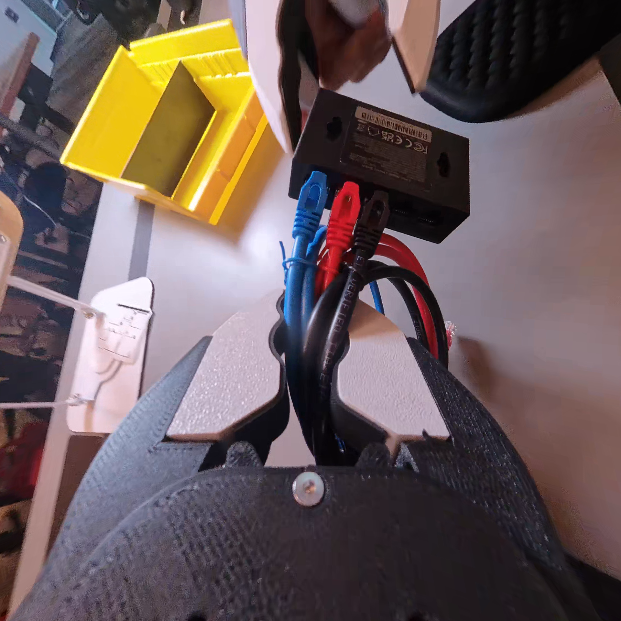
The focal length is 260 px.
**How far do you reckon the surface at (365,329) is from the surface at (567,392), in centimeters? Answer in JSON.**
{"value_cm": 17.9}

**Is the surface at (567,392) farther from the camera than the surface at (133,278), or is it the other way around? Answer in JSON.**
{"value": "surface at (133,278)"}

**What distance separates the surface at (353,197) from the camera, in centimeters? Answer in JSON.**
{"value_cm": 11.3}

**Camera distance of the surface at (579,48), in centimeters? Answer in JSON.**
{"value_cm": 21.4}

**How far does the surface at (365,329) lie from the point of view of this shot, in centimeters? Answer in JSON.**
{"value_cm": 9.9}

